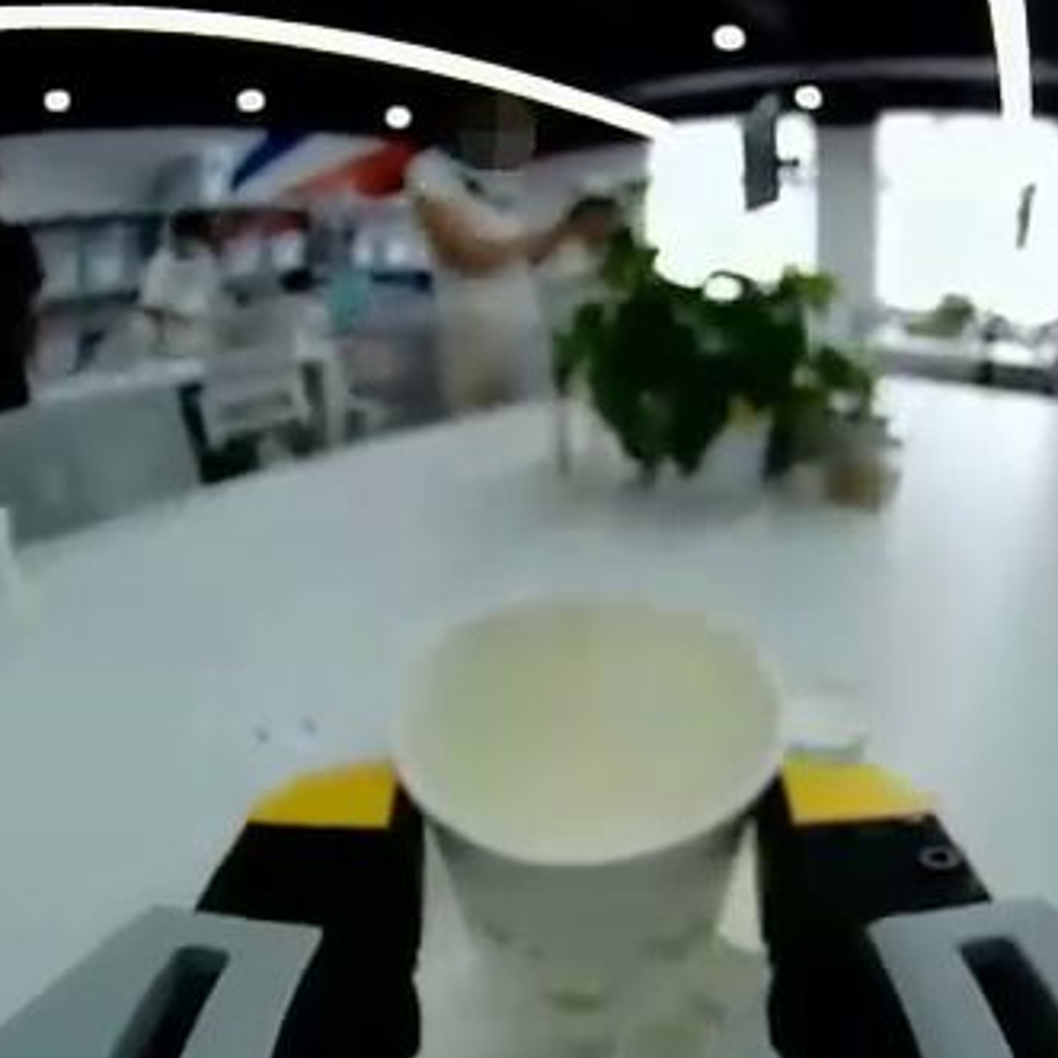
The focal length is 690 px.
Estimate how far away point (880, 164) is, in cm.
484.7
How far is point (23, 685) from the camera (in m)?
0.423
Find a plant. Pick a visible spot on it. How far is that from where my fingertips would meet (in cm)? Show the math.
Where the fingertips would meet: pixel (551, 735), depth ≈ 12.4 cm
Plant: pixel (682, 362), depth ≈ 75.6 cm
Ahead = object depth − fingertip depth = 75.6 − 12.4 = 63.2 cm
Right of the fingertips ≈ 13.5 cm
Down from the fingertips ≈ -17.4 cm
Total distance = √(ahead² + right² + down²) = √(63.2² + 13.5² + (-17.4)²) = 66.9 cm
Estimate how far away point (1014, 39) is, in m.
2.511
